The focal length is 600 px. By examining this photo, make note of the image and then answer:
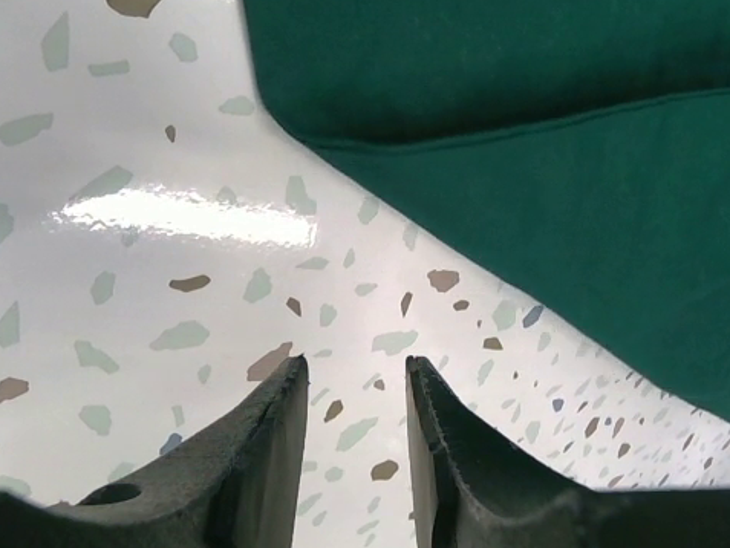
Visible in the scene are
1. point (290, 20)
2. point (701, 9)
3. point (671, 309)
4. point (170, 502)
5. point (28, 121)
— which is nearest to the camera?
point (170, 502)

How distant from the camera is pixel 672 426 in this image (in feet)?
1.73

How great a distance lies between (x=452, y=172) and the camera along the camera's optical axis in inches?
9.83

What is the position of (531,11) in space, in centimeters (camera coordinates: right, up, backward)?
(6.8, 10.6, -23.6)

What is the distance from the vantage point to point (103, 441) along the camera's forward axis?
8.74 inches

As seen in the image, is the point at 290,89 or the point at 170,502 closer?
the point at 170,502

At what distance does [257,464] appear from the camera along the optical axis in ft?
0.28

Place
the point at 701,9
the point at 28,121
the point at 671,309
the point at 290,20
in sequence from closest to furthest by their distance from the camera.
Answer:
the point at 28,121 → the point at 290,20 → the point at 701,9 → the point at 671,309

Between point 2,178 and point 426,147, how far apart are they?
0.14 metres

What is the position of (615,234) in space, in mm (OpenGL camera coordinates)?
(144, 22, -336)

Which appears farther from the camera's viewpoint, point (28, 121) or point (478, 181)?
point (478, 181)

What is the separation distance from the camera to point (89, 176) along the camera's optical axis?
0.18m

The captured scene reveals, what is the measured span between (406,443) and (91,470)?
15.7 centimetres

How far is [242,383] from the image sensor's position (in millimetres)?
244

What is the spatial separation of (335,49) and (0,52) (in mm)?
97

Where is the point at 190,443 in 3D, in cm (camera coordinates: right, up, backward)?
(-2.7, -2.6, -9.4)

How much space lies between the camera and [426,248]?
0.26 metres

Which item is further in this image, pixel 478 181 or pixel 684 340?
pixel 684 340

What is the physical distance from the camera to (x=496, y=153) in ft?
0.85

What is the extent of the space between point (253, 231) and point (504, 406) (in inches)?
8.29

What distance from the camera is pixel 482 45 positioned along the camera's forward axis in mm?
231

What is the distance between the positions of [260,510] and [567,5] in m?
0.24

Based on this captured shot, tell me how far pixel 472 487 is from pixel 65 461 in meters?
0.19
